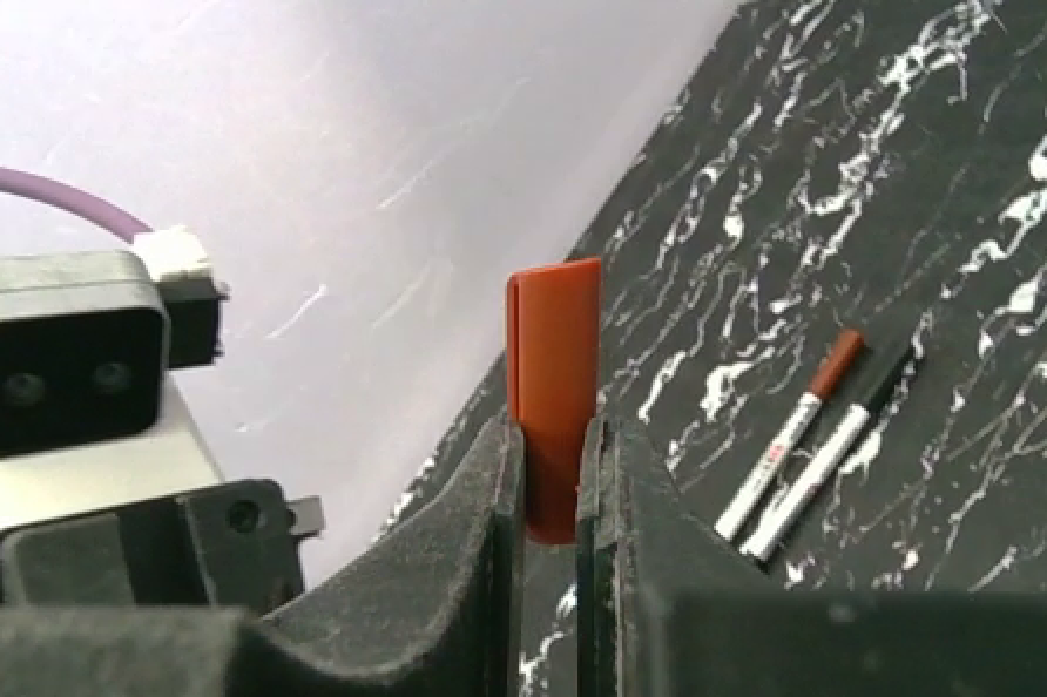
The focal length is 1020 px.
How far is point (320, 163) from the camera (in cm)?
76.0
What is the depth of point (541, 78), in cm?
84.3
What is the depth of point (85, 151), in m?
0.68
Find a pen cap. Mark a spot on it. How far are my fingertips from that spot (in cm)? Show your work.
Where the fingertips would meet: at (564, 438), depth ≈ 14.9 cm
Pen cap: at (557, 357), depth ≈ 14.3 cm
Forward = object depth − fingertip depth = 14.3 − 14.9 = -0.6 cm
Right of the fingertips ≈ -0.1 cm
Down from the fingertips ≈ -1.2 cm
Distance = √(forward² + right² + down²) = √((-0.6)² + (-0.1)² + (-1.2)²) = 1.3 cm
